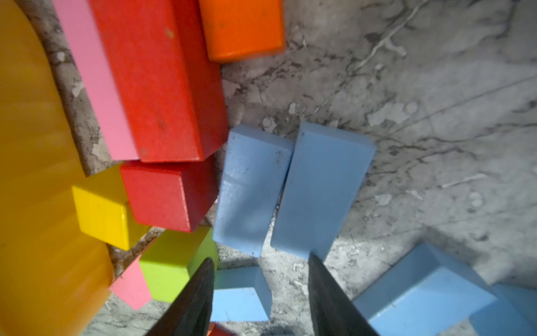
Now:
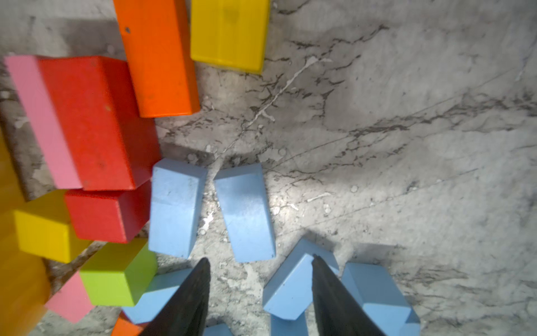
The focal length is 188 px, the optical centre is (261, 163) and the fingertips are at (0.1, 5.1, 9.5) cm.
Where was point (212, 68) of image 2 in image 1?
out of view
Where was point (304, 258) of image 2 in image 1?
[437, 273]
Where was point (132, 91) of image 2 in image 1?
[198, 17]
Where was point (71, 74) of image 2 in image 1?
out of view
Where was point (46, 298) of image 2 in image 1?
[110, 280]
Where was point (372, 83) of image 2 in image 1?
out of view
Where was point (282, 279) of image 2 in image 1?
[392, 298]
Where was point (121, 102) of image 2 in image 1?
[186, 28]
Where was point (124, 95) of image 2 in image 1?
[189, 19]
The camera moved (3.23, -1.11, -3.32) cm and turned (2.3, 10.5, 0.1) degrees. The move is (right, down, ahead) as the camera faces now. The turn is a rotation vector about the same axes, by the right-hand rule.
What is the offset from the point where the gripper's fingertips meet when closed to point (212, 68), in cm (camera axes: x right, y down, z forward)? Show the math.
Same point in image 1: out of view, so can't triangulate
Depth ≈ 10.5 cm
Right of the camera ≈ -2.8 cm
Down from the camera ≈ -4.9 cm
Offset = (right, down, depth) - fingertips = (-2.8, -4.9, 10.5) - (0.1, 5.1, 9.5) = (-2.9, -10.0, 1.0) cm
If I closed now, would that point be between the fingertips? no
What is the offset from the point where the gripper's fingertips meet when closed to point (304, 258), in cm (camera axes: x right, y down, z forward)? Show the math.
Same point in image 1: (437, 273)
Lens distortion: small
Without the rotation = (437, 273) rotated by (-2.3, -10.5, -0.1) degrees = (384, 267)
Shift in x = 384 - 304 = 80 px
Pixels from centre = 384 - 261 = 123 px
Depth = (focal length · move right - pixels from centre · move ahead) / shift = (188 · 3.23 - 123 · (-3.32)) / 80 = (607.24 - (-408.36)) / 80 = 1015.6 / 80 = 12.7 cm
Right of the camera ≈ 3.0 cm
Down from the camera ≈ 6.1 cm
Offset = (right, down, depth) - fingertips = (3.0, 6.1, 12.7) - (0.1, 5.1, 9.5) = (2.9, 1.0, 3.2) cm
If I closed now, would that point be between the fingertips? no
